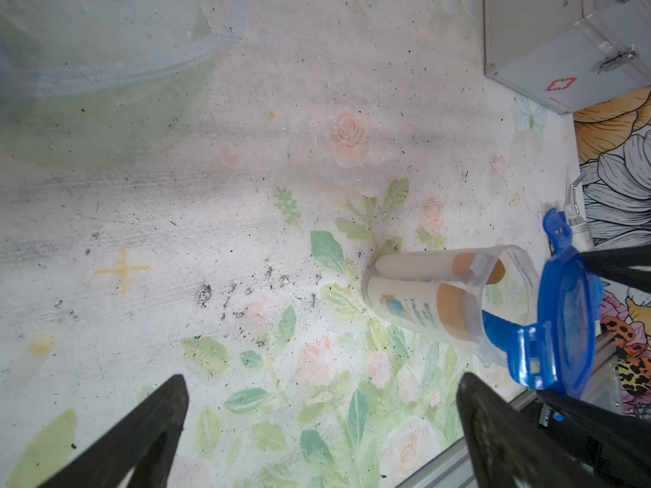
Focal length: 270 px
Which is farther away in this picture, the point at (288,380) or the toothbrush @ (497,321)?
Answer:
point at (288,380)
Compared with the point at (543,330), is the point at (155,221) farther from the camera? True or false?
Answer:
True
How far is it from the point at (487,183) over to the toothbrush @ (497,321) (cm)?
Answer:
28
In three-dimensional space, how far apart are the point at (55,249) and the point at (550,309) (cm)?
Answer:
32
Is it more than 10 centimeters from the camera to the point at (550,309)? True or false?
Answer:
True
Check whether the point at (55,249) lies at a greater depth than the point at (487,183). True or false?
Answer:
False
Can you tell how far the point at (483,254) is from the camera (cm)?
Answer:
19
